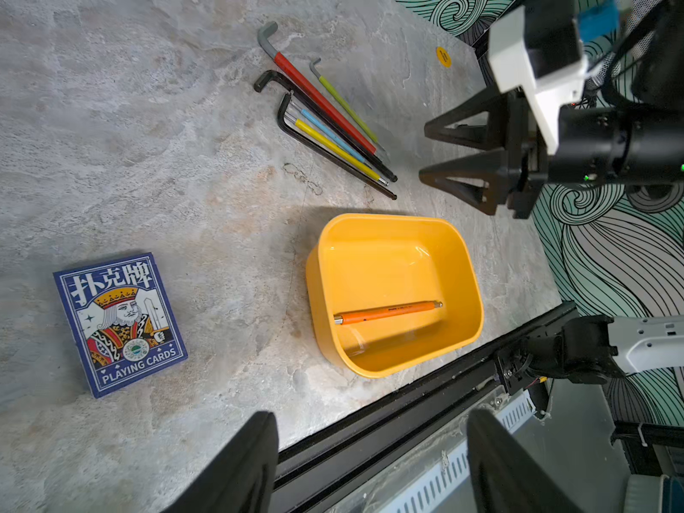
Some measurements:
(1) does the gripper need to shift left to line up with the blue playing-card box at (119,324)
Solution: yes
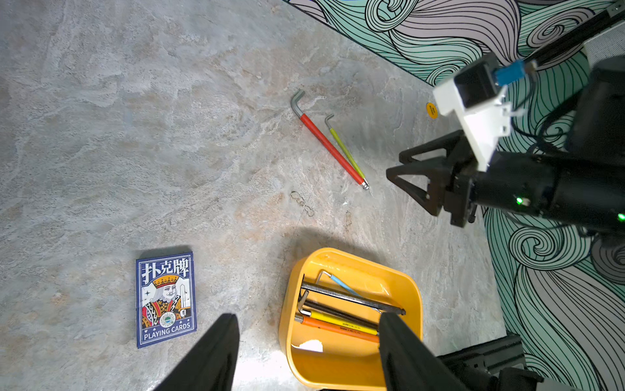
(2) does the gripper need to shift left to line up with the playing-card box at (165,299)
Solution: yes
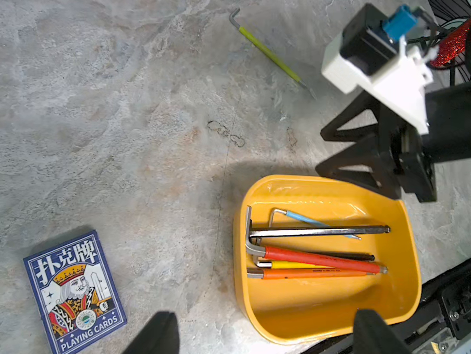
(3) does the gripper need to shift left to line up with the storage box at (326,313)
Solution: no
